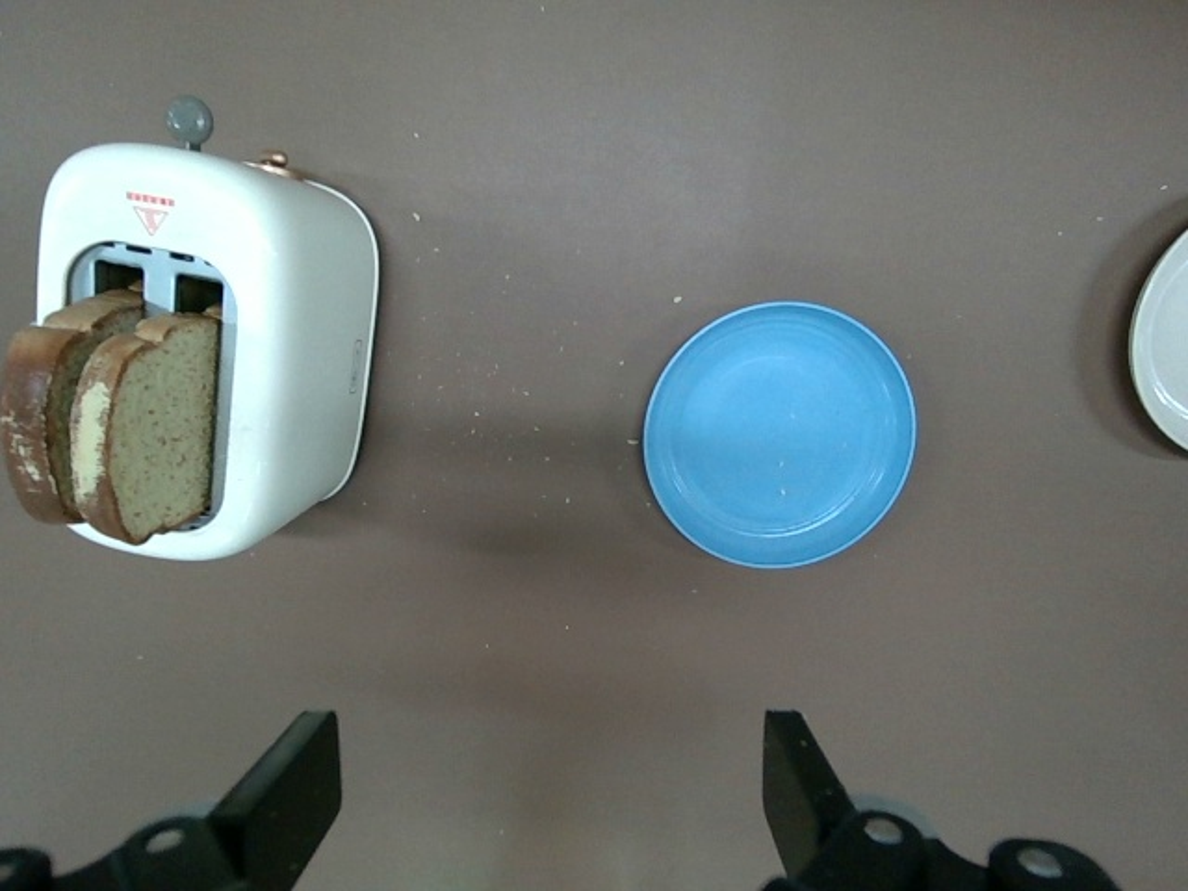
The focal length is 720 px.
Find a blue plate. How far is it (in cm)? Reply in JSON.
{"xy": [782, 416], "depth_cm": 53.8}
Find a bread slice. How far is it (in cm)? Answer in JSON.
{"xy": [47, 353], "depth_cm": 31.6}
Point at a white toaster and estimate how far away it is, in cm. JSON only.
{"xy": [257, 240], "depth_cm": 36.4}
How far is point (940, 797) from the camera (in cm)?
61.7
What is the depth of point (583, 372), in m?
0.537
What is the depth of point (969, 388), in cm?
53.7
